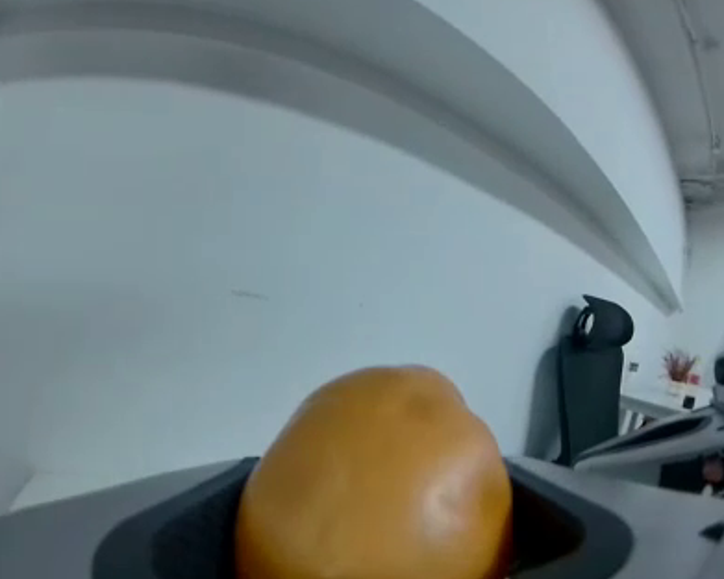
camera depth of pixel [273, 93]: 15.0 in
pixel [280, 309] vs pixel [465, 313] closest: pixel [280, 309]
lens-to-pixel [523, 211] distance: 26.3 in
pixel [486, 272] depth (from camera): 23.7 in
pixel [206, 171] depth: 13.7 in
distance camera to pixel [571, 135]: 20.4 in
